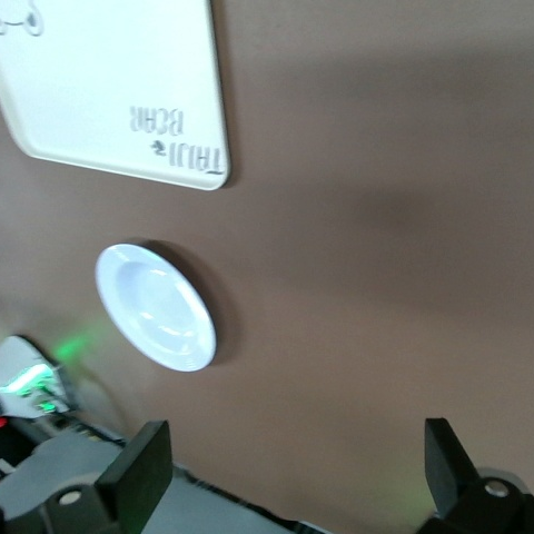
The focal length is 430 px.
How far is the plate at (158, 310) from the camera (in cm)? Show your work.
Real size ~ 22.0 cm
Edge pixels: (101, 253), (210, 361)
Size in pixels = sqrt((210 - 101)**2 + (361 - 253)**2) = 153 px
Distance = focal length * real size / size in pixels = 430 * 22.0 / 153 = 61.8 cm
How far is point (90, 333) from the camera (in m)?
0.830
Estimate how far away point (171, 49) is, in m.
0.437
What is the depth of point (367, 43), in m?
0.353
